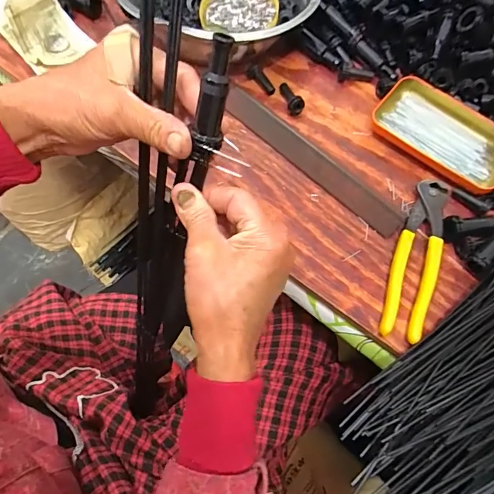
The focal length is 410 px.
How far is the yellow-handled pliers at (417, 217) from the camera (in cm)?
38.8
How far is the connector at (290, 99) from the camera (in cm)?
44.5
